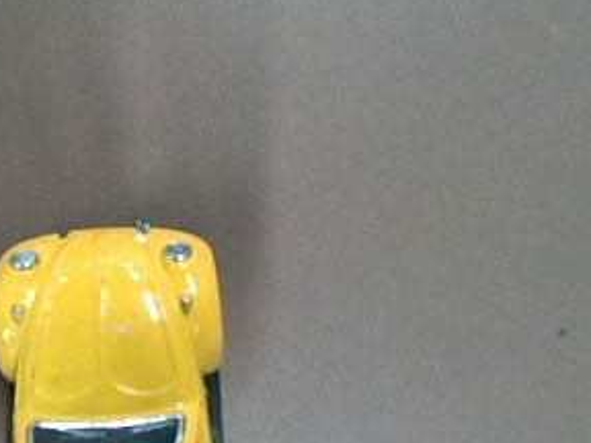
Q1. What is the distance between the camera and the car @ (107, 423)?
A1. Maybe 14.0 centimeters.

